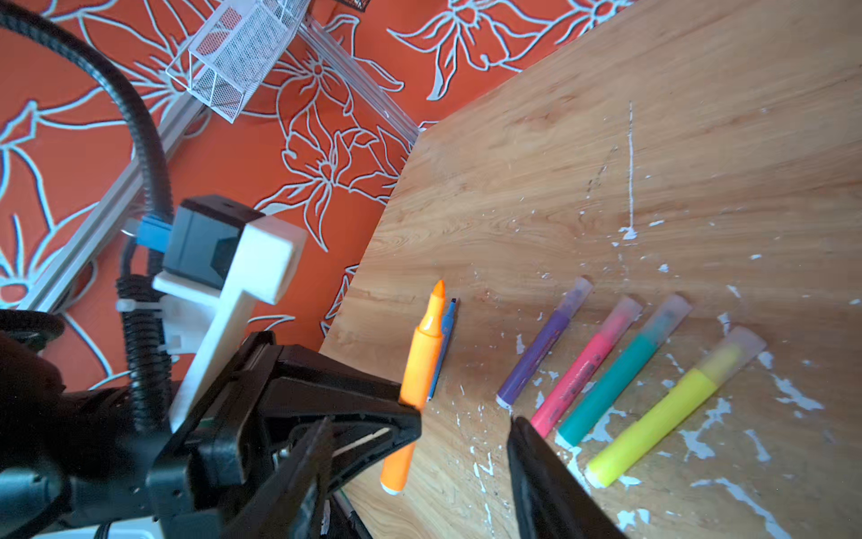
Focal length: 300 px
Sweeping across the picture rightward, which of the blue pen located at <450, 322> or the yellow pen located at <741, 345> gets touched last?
the yellow pen
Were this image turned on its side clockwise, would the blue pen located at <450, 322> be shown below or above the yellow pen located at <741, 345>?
above
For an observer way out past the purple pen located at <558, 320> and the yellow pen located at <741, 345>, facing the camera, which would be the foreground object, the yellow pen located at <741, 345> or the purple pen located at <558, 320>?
the purple pen
